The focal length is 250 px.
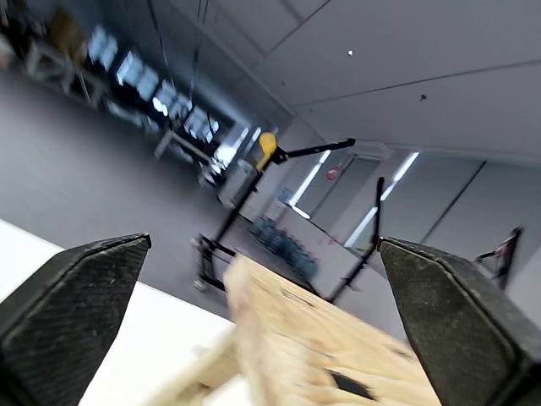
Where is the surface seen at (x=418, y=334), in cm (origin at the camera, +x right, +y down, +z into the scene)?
(4.2, 3.2, 7.4)

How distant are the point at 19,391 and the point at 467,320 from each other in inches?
3.72

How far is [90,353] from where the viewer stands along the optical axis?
6.8 cm

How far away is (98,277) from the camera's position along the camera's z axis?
7.1cm

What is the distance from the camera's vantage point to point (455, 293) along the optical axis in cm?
6.2

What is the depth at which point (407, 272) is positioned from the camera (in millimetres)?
81

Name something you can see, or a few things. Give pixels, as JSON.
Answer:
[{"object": "seat", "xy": [314, 346]}]

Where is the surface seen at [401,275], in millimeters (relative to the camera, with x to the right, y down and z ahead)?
(43, 18, 84)

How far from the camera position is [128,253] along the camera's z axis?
0.085 metres

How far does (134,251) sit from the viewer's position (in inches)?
3.52

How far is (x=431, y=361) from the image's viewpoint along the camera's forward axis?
0.068m

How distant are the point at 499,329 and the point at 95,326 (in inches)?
3.78

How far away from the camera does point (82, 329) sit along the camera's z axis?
6.5cm
